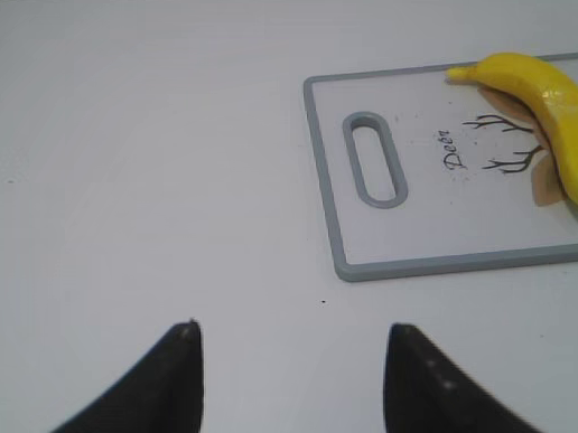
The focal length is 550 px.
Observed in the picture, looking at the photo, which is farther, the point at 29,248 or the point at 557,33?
the point at 557,33

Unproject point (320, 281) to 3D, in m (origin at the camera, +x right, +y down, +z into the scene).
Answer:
(0.023, 0.046, 0.392)

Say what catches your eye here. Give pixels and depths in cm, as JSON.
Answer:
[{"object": "board", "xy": [364, 261], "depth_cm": 39.4}]

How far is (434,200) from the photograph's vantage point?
0.428 metres

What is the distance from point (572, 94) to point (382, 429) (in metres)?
0.311

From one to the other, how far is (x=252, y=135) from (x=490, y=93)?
0.220 meters

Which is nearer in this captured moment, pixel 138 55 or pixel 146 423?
pixel 146 423

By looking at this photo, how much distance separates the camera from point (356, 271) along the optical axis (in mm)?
386

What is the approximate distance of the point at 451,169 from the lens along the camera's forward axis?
448mm

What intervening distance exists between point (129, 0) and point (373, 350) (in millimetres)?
501

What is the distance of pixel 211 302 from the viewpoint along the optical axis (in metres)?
0.382

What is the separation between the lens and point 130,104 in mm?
520

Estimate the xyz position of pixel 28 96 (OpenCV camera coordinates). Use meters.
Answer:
(-0.251, -0.116, 0.533)

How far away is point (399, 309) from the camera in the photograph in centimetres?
37.7

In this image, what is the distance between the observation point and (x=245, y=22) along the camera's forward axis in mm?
602

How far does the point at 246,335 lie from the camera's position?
366 millimetres

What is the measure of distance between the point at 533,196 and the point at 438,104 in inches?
4.83

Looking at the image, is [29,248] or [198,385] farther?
[29,248]
